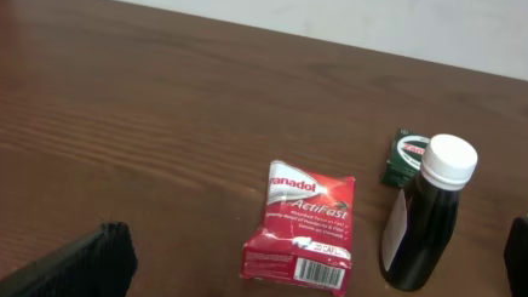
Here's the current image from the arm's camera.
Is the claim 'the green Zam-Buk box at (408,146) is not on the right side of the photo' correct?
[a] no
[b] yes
[a] no
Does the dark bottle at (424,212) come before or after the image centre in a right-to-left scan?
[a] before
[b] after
[a] before
